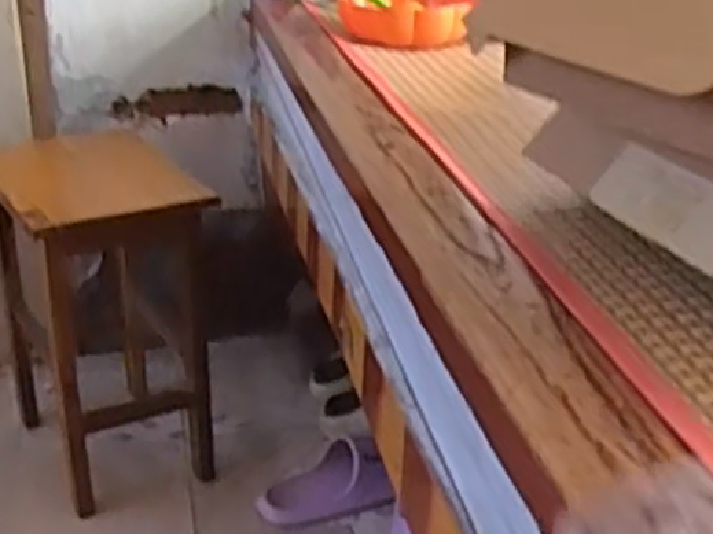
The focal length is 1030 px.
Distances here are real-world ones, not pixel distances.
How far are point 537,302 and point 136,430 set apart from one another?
106.3cm

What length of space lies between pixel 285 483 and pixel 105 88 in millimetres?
698

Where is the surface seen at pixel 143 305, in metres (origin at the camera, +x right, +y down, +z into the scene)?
(-0.322, 0.058, 1.560)

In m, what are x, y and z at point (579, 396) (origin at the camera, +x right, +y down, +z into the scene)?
(0.111, 0.064, 0.511)

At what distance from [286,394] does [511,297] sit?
107.8 cm

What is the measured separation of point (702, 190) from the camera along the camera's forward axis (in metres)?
0.63

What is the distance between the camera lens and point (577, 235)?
71.1 centimetres

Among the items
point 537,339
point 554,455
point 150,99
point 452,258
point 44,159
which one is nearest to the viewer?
point 554,455

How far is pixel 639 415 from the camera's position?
0.49 meters

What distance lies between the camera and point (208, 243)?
183.7 centimetres

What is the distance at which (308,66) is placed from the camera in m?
1.15

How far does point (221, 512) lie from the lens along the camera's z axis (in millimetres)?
1413

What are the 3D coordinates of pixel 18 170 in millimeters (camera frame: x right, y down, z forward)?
(-482, -137, 1478)

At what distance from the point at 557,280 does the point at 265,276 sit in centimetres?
123.6

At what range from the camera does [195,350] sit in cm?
140.4

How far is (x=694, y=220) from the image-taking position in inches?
24.52

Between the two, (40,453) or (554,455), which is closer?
(554,455)

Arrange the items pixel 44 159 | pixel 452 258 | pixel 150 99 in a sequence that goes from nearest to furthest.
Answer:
pixel 452 258 < pixel 44 159 < pixel 150 99

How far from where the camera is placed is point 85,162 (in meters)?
1.47

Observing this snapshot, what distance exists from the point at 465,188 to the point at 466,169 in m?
0.06

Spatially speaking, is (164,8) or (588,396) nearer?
(588,396)

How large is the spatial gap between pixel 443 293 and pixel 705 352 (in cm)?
15.6
